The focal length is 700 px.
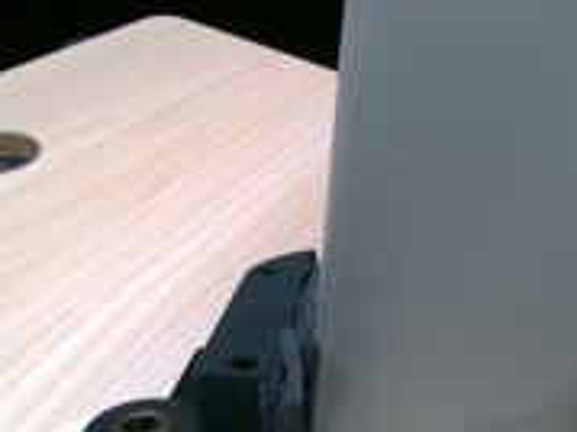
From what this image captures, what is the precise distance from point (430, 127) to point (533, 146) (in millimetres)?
10

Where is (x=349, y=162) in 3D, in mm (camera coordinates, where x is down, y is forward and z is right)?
(-5, 73, 6)

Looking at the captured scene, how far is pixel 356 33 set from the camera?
0.216 feet

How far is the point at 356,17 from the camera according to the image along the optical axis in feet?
0.21

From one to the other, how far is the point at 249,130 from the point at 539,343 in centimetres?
44.0

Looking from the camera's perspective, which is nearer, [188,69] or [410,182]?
[410,182]

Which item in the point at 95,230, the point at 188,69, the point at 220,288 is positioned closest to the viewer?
the point at 220,288

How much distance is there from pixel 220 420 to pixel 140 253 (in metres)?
0.33

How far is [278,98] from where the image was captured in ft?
1.81

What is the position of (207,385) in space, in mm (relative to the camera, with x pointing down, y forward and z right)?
(18, 76, -8)

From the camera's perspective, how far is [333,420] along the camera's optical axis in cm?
9.5

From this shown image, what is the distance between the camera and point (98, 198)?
0.44 meters

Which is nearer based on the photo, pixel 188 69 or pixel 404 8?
pixel 404 8

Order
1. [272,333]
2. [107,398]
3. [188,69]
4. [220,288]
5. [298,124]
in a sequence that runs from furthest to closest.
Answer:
1. [188,69]
2. [298,124]
3. [220,288]
4. [107,398]
5. [272,333]

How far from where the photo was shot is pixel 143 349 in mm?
339

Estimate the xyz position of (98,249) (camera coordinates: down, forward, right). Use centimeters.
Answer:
(1.9, 39.8, -10.1)

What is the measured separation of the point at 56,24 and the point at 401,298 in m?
1.45

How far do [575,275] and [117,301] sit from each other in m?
0.32

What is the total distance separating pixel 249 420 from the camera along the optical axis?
75mm

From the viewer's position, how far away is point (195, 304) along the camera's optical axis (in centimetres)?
36.5

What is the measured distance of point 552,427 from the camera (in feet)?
0.29

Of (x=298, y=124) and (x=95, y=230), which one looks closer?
(x=95, y=230)

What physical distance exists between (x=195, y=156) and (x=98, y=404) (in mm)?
206
